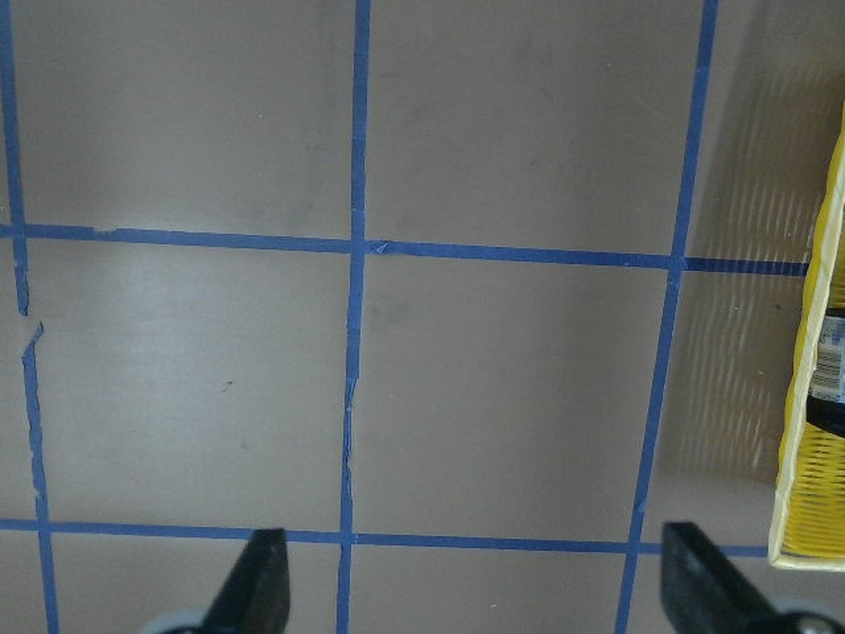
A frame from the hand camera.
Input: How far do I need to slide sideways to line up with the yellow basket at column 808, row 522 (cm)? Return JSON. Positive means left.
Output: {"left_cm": -28.8}
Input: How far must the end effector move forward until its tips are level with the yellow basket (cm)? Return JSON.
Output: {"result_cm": 30.7}
